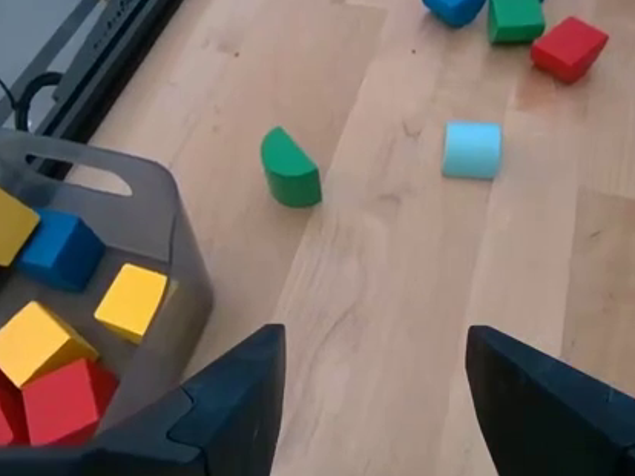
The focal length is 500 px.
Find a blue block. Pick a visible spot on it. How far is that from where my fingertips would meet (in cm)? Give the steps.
Where the fingertips would meet: pixel (376, 356), depth: about 11.0 cm
Blue block: pixel (59, 257), depth: about 24.6 cm
Forward = object depth - fingertip depth = 24.6 - 11.0 = 13.6 cm
Right of the fingertips: about -14.5 cm
Down from the fingertips: about -2.5 cm
Total distance = sqrt(forward^2 + right^2 + down^2) = sqrt(13.6^2 + (-14.5)^2 + (-2.5)^2) = 20.0 cm
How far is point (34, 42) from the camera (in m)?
1.706
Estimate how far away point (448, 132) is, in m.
0.281
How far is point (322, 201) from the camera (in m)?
0.286
